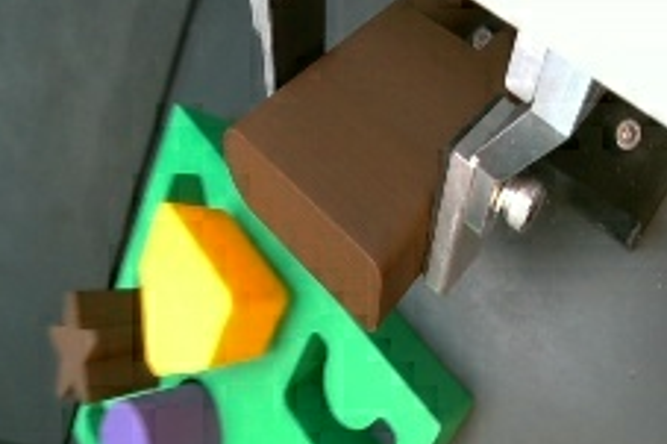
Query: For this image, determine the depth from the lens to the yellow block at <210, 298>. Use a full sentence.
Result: From the viewpoint of this photo, the yellow block at <210, 298> is 21.2 centimetres away.
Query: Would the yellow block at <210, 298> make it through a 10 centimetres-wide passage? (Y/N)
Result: Y
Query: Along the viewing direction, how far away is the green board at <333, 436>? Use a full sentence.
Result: In this image, the depth of the green board at <333, 436> is roughly 25.6 centimetres.
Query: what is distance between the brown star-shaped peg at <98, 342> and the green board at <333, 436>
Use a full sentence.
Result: The distance separating the brown star-shaped peg at <98, 342> and the green board at <333, 436> is roughly 14.6 centimetres.
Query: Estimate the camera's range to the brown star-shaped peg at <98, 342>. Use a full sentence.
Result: The estimated depth of the brown star-shaped peg at <98, 342> from the camera is 27.3 centimetres.
